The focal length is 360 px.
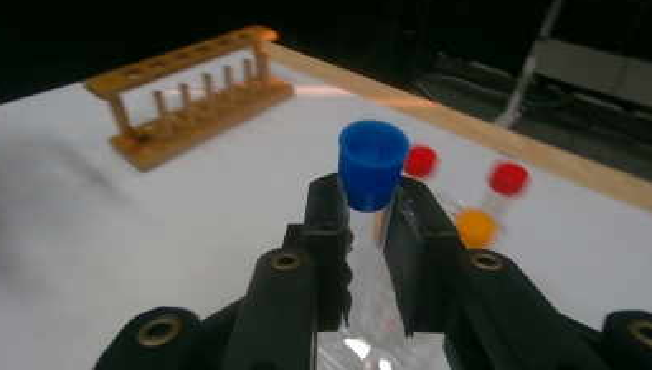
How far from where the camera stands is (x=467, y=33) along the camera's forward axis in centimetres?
205.9

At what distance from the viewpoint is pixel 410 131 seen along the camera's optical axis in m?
0.466

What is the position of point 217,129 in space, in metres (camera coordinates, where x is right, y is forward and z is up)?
(-0.133, 0.438, 0.067)

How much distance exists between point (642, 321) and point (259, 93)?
1.579 feet

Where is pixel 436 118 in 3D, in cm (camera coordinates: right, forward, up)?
(16.5, 53.3, 9.9)

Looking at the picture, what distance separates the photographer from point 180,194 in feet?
1.193

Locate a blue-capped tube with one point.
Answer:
(372, 166)

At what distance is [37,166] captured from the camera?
0.389m

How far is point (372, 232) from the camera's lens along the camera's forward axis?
9.0 cm

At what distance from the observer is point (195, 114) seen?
0.445 m

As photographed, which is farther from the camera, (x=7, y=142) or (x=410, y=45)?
(x=410, y=45)

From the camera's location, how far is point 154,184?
37.3cm

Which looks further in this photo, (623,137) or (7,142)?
(623,137)

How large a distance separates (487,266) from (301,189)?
311 millimetres

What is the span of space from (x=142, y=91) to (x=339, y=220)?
534mm

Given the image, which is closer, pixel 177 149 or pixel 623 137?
pixel 177 149

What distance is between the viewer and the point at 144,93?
0.515m

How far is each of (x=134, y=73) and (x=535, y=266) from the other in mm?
437
